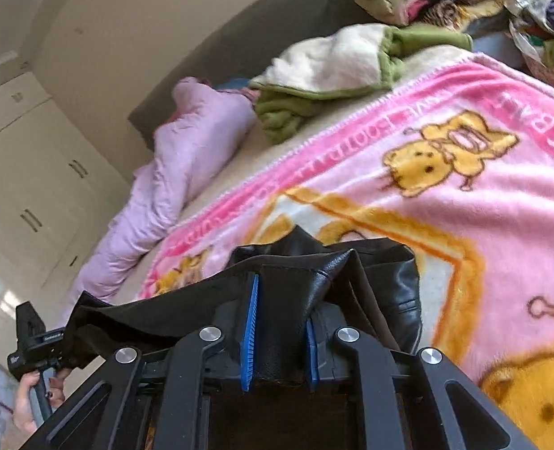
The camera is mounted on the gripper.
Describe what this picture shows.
A gripper is holding a shiny black garment over a bed covered with a pink cartoon-patterned blanket, while a hand at the left holds another black device and other bedding lies behind.
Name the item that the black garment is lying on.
A pink patterned blanket
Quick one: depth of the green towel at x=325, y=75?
725 millimeters
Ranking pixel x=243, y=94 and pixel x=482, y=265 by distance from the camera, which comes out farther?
pixel x=243, y=94
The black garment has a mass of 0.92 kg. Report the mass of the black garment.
The black garment has a mass of 0.92 kg.
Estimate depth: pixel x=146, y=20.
1616 millimeters
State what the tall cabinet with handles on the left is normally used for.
Storing clothes and belongings
